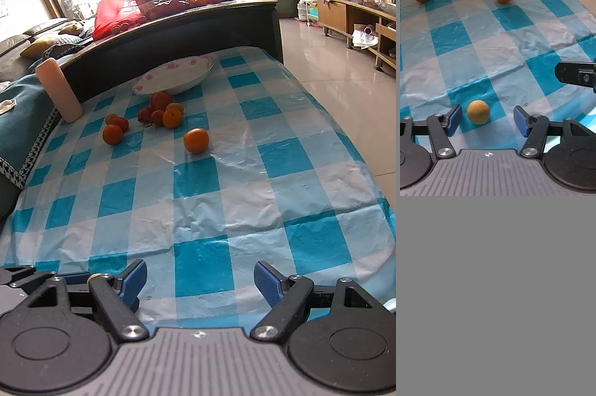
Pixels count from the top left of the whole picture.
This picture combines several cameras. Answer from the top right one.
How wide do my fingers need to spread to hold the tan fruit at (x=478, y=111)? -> ~2.6 cm
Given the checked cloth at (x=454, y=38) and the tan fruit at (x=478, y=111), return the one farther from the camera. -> The checked cloth
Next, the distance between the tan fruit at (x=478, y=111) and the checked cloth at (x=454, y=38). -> ~12.3 cm
